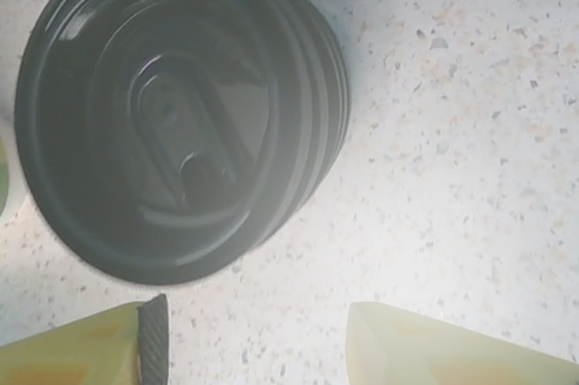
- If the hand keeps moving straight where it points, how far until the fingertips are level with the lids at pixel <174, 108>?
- 7.4 cm.
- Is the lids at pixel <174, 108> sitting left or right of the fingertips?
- Left, judging by the image.
